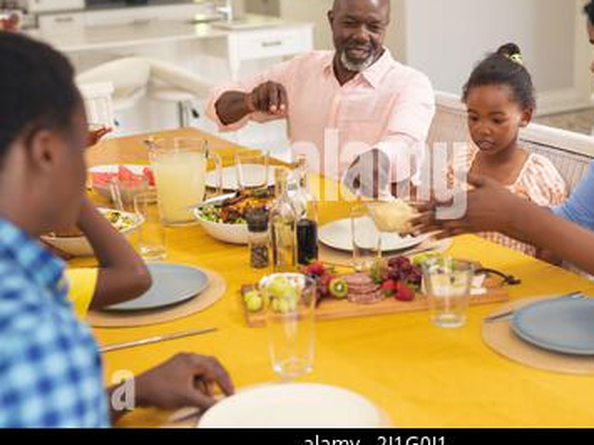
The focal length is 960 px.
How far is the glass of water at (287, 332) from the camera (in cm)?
141.8
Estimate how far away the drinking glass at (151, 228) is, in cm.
219.7
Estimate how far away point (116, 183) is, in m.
2.48
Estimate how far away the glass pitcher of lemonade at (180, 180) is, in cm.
224.4
